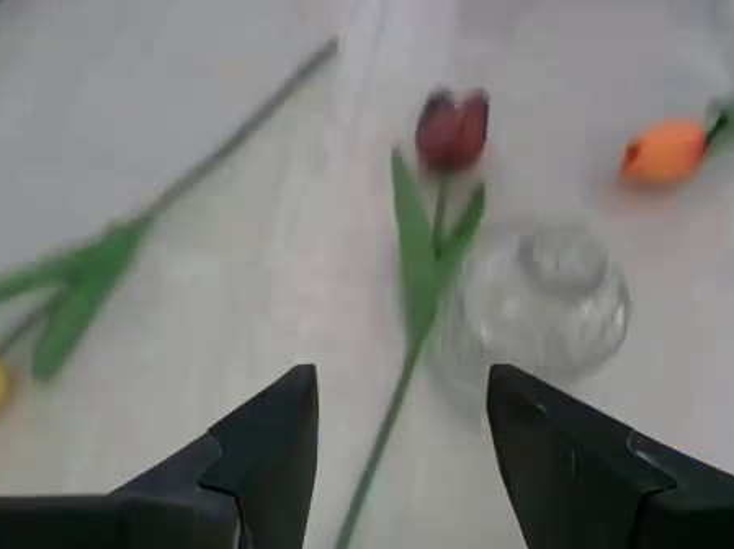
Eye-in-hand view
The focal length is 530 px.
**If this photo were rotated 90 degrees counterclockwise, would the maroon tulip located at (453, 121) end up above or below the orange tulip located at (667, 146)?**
Below

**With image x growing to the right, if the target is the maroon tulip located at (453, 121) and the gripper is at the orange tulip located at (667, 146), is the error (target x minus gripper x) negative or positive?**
Negative

